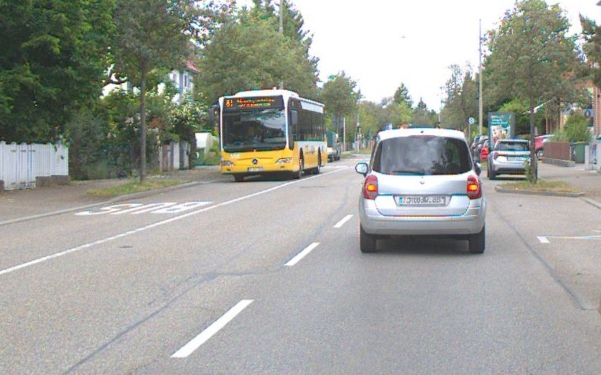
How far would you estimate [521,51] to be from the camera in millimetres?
33049

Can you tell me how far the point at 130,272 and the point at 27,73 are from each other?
17.6 meters

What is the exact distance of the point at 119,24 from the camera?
3359 cm

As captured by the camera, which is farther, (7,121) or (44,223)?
(7,121)

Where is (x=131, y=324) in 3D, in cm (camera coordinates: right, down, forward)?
(-137, 106, 992)

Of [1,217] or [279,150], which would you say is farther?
[279,150]

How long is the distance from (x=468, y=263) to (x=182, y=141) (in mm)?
39723

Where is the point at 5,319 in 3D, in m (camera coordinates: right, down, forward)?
(-2.48, 1.06, 10.40)

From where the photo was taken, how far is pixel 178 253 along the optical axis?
50.4 feet

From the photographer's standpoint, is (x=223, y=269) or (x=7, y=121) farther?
(x=7, y=121)

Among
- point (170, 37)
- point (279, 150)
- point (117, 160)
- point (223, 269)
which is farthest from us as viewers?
point (117, 160)

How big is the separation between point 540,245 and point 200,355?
8.63m

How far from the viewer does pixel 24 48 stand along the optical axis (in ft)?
101

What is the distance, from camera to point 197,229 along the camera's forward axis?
19305mm

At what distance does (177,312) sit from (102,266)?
3.93 metres

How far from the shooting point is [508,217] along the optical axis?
21.4 meters

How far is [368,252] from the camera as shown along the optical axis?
50.0 feet

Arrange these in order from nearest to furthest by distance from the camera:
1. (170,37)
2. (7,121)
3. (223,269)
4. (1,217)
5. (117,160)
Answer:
(223,269) < (1,217) < (7,121) < (170,37) < (117,160)

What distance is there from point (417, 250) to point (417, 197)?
897 mm

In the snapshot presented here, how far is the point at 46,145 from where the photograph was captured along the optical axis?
34106 millimetres

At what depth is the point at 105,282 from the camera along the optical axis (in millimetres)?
12743

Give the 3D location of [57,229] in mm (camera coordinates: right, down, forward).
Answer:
(-3995, 660, 20184)

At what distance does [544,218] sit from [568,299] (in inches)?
419
